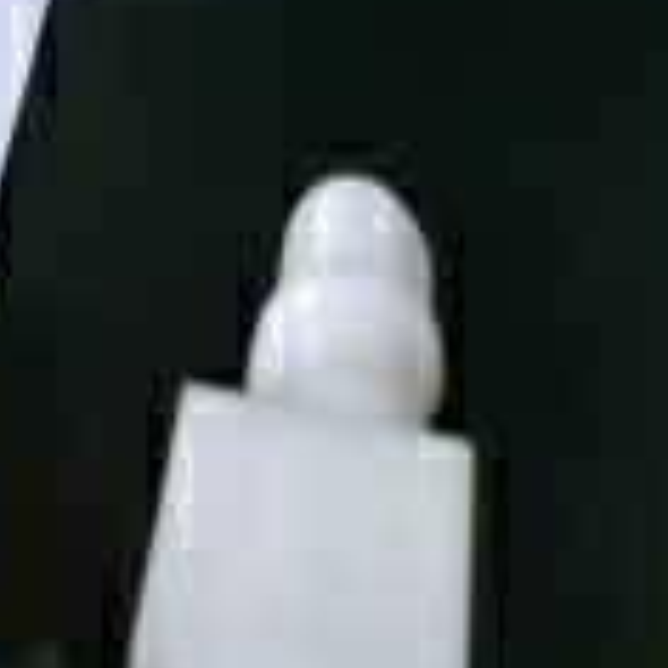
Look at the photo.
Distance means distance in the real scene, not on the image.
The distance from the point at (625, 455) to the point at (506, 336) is 0.020 m.
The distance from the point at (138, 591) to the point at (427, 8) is 0.080 m.
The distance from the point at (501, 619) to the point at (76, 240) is 0.071 m.
